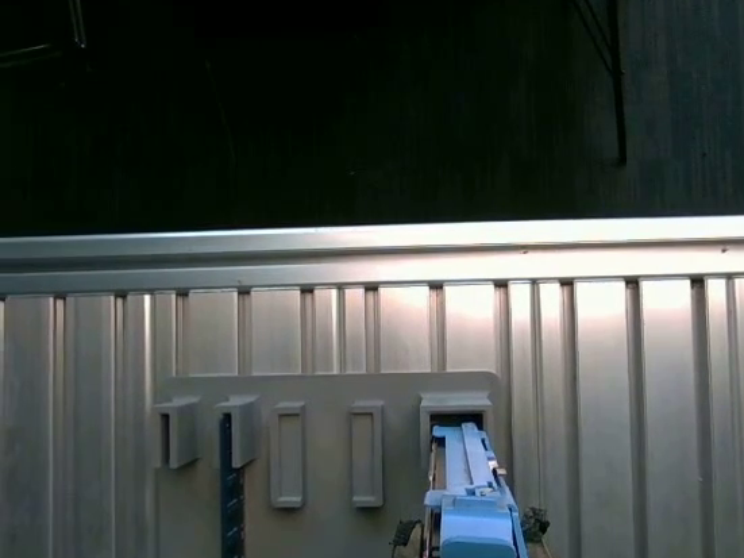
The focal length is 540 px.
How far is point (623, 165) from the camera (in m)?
1.095
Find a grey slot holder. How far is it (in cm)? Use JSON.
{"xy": [178, 415], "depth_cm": 29.8}
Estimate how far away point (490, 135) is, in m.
1.107
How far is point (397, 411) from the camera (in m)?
0.312
